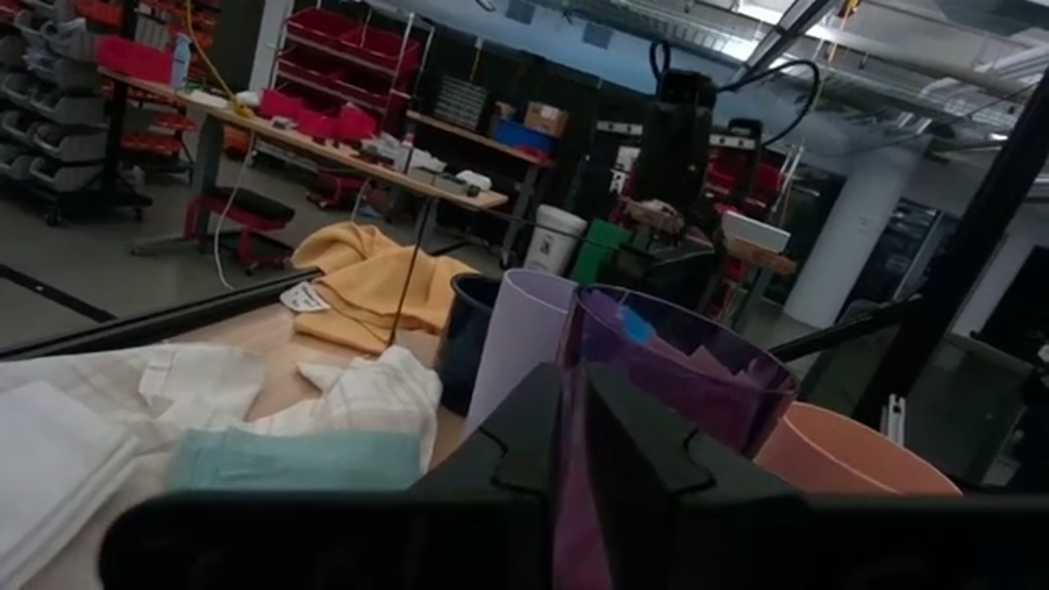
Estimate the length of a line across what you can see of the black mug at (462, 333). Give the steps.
Physical size ≈ 11.0 cm
Opposite edges: (445, 405), (477, 276)
Size in the image = √((477 − 445)² + (405 − 276)²) = 133 px
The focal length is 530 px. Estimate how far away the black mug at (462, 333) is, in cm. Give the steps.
Depth = focal length × physical size / size in the image = 530 × 11.0 / 133 = 43.8 cm
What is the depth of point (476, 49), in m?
5.074
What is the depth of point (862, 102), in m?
5.153
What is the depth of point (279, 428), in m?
0.353
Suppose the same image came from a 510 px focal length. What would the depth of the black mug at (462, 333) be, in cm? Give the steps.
Depth = focal length × physical size / size in the image = 510 × 11.0 / 133 = 42.2 cm
